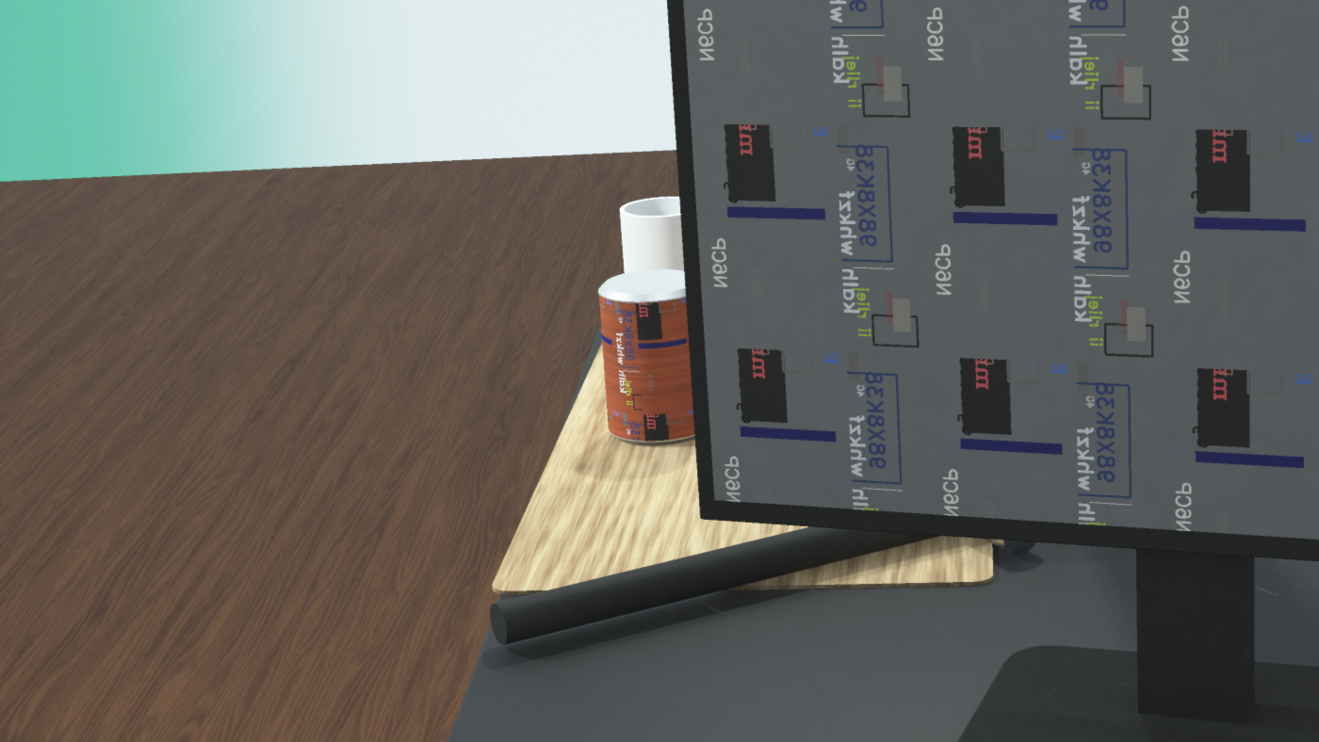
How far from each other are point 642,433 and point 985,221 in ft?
1.900

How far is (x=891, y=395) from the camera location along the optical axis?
131.4 cm

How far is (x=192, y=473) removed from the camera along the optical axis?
426.1cm

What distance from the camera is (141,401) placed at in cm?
466.9

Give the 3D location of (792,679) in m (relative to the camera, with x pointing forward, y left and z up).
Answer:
(1.423, -0.073, -0.169)

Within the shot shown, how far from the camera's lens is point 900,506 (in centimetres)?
133.1

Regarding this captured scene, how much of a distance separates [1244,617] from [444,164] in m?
5.262

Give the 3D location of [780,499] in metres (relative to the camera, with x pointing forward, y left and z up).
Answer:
(1.354, -0.063, -0.067)

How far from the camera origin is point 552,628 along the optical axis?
1.489m

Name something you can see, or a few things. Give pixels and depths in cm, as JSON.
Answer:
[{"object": "can", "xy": [646, 357], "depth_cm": 179.2}]

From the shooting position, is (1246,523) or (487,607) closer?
(1246,523)

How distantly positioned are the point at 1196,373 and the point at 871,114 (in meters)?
0.202

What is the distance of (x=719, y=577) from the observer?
1530 mm

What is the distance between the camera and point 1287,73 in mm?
1197

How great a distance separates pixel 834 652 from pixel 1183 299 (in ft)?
1.058

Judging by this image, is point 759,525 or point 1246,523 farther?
point 759,525

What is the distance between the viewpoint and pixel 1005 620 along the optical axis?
1.483m
